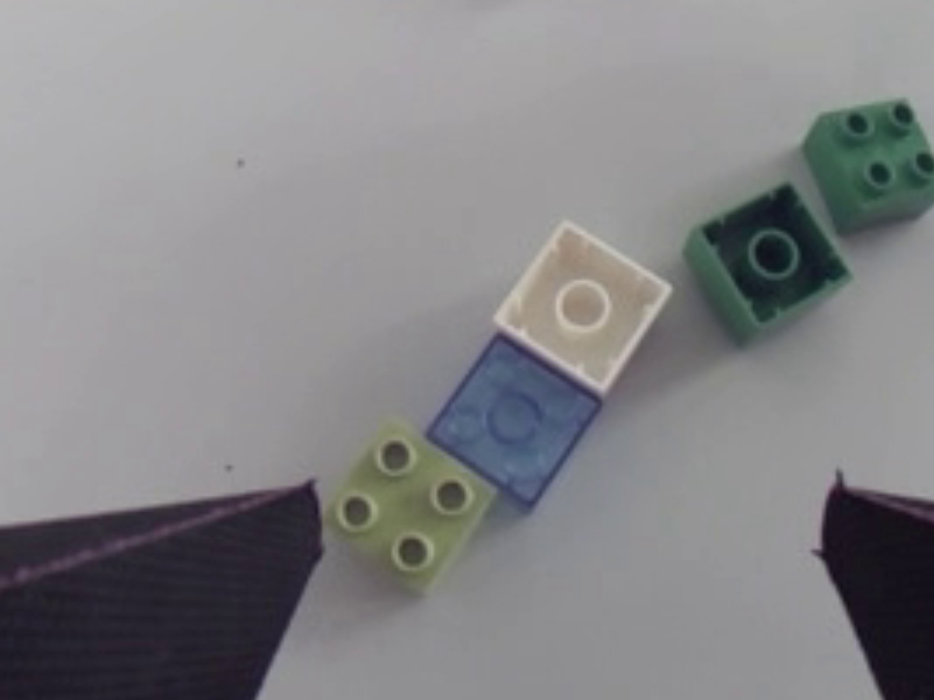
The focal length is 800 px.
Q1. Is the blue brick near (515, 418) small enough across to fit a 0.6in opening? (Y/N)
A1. N.

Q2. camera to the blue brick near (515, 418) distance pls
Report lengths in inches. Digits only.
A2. 7

